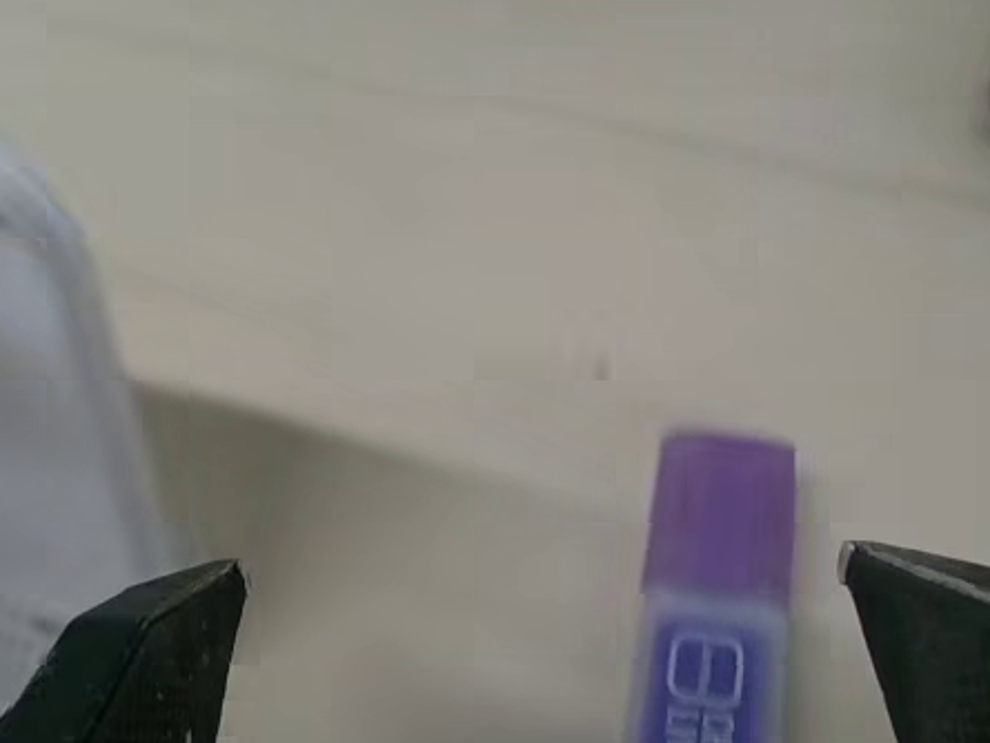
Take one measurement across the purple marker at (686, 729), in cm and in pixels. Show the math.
Real size: about 2.4 cm
Edges: (629, 725), (780, 736)
Size in pixels = sqrt((780 - 629)^2 + (736 - 725)^2) = 151 px
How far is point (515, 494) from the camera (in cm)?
17.8
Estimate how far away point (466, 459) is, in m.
0.18
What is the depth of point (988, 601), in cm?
7.5
